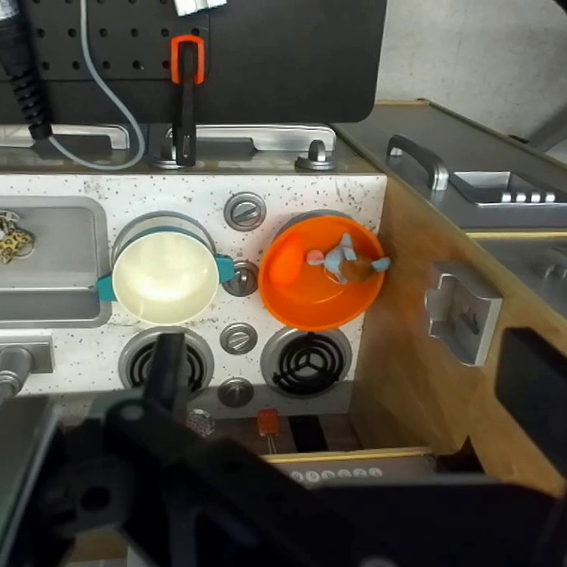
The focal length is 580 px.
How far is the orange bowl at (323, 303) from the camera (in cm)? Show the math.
Physical size ≈ 14.2 cm
Edge pixels: (321, 216), (321, 331)
Size in the image = 331 − 216 = 115 px
Depth = focal length × physical size ÷ size in the image = 580 × 14.2 ÷ 115 = 71.6 cm
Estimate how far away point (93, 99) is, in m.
0.51
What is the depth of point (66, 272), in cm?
81.8
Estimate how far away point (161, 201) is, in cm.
70.9
